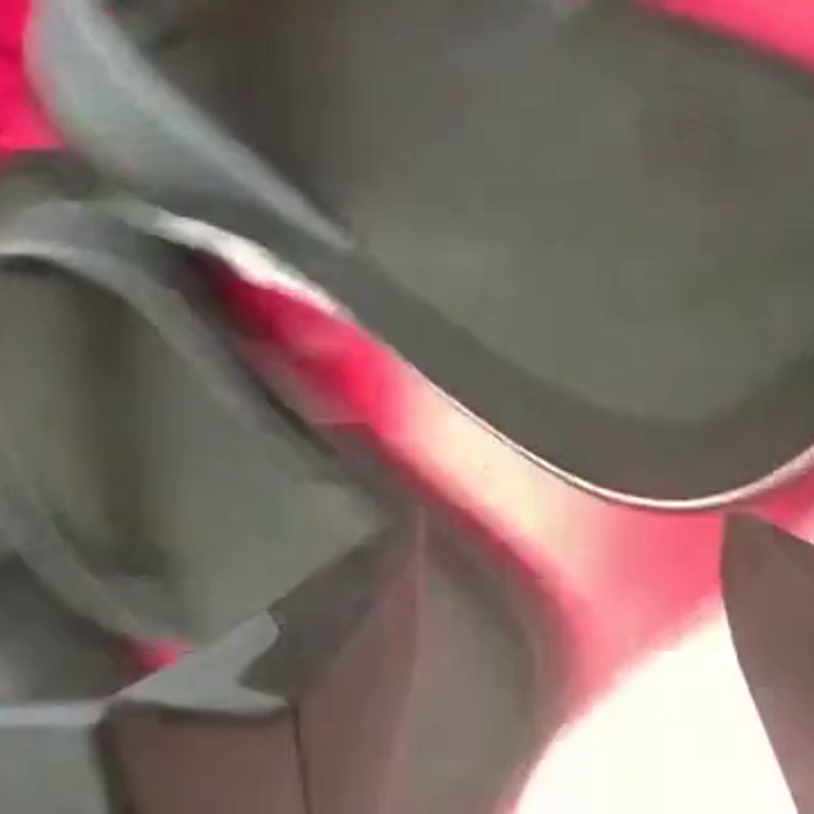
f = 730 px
Input: Along the approach direction, how far must the gripper still advance to reach the black slide at x=586, y=227? Measure in millimeters. A rough figure will do.
Output: 92 millimeters
Input: In end-effector terms, how much left/right and up/down until the tool tip points at the black slide at x=586, y=227? Measure in millimeters. A rough figure will do.
Output: 7 millimeters to the right and 34 millimeters up
